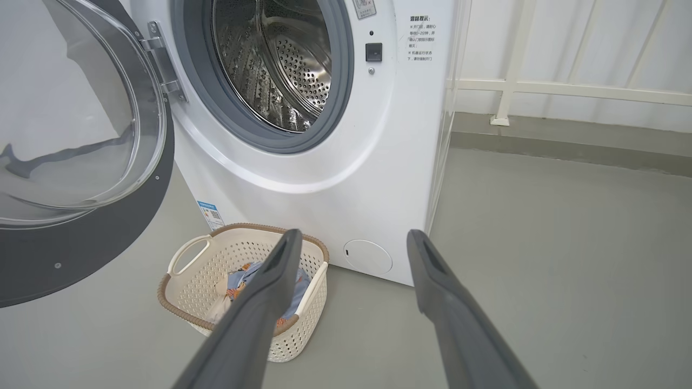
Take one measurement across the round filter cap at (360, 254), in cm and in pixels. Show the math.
True size ≈ 10.6 cm
Opposite edges: (343, 249), (392, 265)
Apparent size = √((392 − 343)² + (265 − 249)²) = 52 px
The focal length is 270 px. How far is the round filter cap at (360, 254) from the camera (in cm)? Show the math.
Depth = focal length × true size / apparent size = 270 × 10.6 / 52 = 55.0 cm
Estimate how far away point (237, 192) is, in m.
0.595
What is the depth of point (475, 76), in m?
1.017
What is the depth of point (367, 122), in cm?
39.4
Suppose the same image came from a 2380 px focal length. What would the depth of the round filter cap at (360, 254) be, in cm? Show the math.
Depth = focal length × true size / apparent size = 2380 × 10.6 / 52 = 485.2 cm
